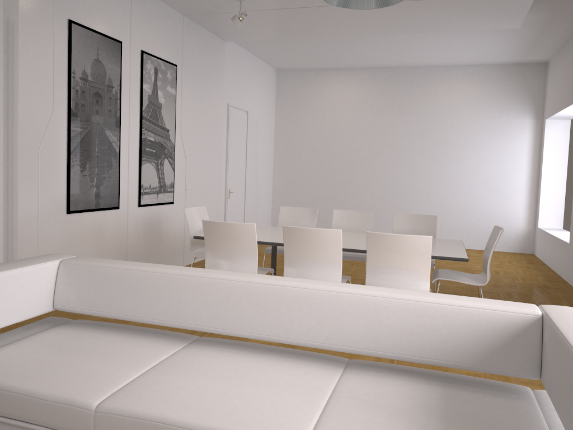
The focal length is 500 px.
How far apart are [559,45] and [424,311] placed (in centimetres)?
751

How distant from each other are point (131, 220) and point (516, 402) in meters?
4.61

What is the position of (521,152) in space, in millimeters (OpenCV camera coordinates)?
(4363, -974, 9198)

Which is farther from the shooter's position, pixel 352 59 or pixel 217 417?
pixel 352 59

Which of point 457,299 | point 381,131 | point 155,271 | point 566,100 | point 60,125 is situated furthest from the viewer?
point 381,131

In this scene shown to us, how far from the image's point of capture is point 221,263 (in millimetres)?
4135

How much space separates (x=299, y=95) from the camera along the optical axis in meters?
10.4

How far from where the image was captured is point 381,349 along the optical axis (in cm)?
203

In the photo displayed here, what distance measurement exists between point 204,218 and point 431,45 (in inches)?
200

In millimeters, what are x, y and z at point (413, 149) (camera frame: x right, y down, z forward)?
(2499, -1092, 9783)

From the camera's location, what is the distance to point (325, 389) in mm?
1896

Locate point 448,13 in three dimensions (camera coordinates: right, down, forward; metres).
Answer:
(1.95, -2.30, 5.98)

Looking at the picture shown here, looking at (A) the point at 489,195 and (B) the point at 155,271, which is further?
(A) the point at 489,195

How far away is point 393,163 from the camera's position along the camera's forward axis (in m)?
9.91

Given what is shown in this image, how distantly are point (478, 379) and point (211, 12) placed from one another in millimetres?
5540

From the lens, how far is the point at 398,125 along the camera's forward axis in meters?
9.84

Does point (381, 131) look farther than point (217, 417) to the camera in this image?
Yes

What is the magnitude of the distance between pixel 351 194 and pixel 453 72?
3.05 metres

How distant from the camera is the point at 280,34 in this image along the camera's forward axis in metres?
7.16

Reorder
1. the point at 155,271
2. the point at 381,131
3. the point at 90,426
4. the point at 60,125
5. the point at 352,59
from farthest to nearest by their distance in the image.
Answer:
the point at 381,131, the point at 352,59, the point at 60,125, the point at 155,271, the point at 90,426

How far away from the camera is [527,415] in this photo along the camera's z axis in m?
1.75

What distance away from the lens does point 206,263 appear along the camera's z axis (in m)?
4.20

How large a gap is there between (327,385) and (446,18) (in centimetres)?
550
